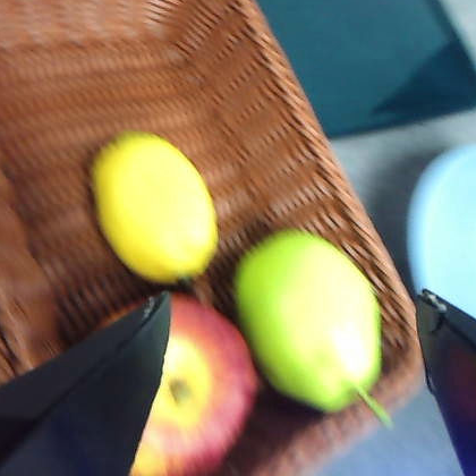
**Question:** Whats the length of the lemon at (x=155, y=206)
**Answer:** About 3.1 inches, I think.

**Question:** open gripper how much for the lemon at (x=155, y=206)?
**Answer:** 2.2 inches or so.

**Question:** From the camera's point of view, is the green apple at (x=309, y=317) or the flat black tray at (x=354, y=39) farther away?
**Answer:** The flat black tray, by depth.

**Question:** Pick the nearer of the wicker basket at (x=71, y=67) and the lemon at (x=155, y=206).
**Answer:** Going with the lemon.

